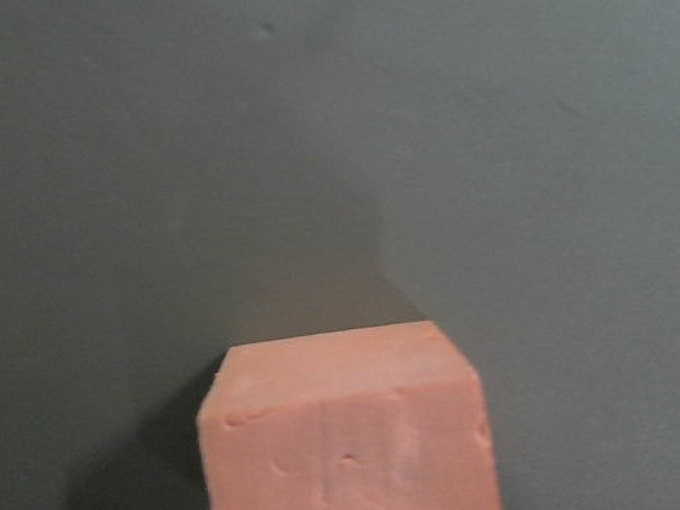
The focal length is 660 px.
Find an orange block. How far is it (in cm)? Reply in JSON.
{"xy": [361, 423], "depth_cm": 14.3}
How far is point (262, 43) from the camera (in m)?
0.198
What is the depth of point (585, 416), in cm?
20.0
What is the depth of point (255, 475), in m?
0.143
